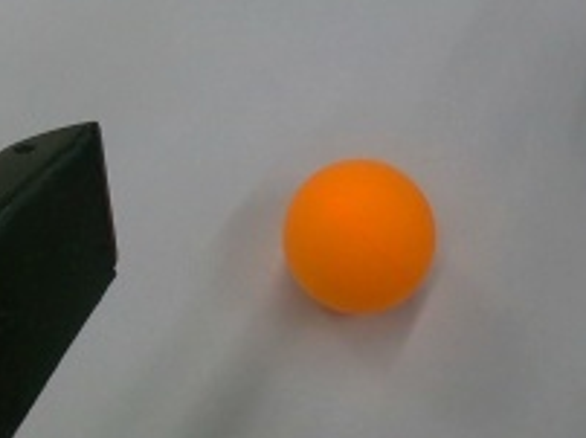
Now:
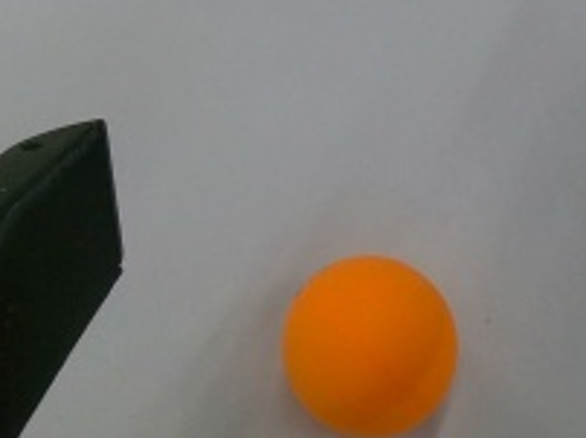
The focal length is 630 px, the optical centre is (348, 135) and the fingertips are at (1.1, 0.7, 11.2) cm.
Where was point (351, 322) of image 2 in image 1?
[345, 208]
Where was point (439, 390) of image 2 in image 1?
[420, 270]
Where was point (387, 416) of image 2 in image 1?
[375, 289]
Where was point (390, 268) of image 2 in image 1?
[379, 171]
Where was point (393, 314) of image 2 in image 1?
[381, 204]
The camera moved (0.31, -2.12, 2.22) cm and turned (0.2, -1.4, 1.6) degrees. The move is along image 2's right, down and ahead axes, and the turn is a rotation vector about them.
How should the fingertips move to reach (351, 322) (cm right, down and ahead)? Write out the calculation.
In image 1: (345, 208)
Lens distortion: small
Corrected for the turn = (345, 208) rotated by (-0.2, 1.4, -1.6) degrees = (362, 210)
Shift in y = 210 - 322 = -112 px
Pixels from centre = 210 - 135 = 75 px
Depth = (focal length * move down - pixels from centre * move ahead) / shift = (630 * (-2.12) - 75 * 2.22) / (-112) = (-1335.6 - 166.5) / (-112) = -1502.1 / (-112) = 13.4 cm
Right of the camera = (x - centre x) * depth / focal length = (351 - 348) * 13.4 / 630 = 0.1 cm
Down from the camera = (y - centre y) * depth / focal length = (322 - 135) * 13.4 / 630 = 4.0 cm
From the fingertips = (right, down, depth) - fingertips = (0.1, 4.0, 13.4) - (1.1, 0.7, 11.2) = (-1.0, 3.3, 2.2) cm
If I closed now, would that point be between the fingertips? no
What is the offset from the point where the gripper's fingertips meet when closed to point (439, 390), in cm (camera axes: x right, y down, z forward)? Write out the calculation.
In image 1: (420, 270)
Lens distortion: small
Corrected for the turn = (420, 270) rotated by (-0.2, 1.4, -1.6) degrees = (439, 270)
Shift in y = 270 - 390 = -120 px
Pixels from centre = 270 - 135 = 135 px
Depth = (focal length * move down - pixels from centre * move ahead) / shift = (630 * (-2.12) - 135 * 2.22) / (-120) = (-1335.6 - 299.7) / (-120) = -1635.3 / (-120) = 13.6 cm
Right of the camera = (x - centre x) * depth / focal length = (439 - 348) * 13.6 / 630 = 2.0 cm
Down from the camera = (y - centre y) * depth / focal length = (390 - 135) * 13.6 / 630 = 5.5 cm
From the fingertips = (right, down, depth) - fingertips = (2.0, 5.5, 13.6) - (1.1, 0.7, 11.2) = (0.9, 4.8, 2.4) cm
If I closed now, would that point be between the fingertips? no
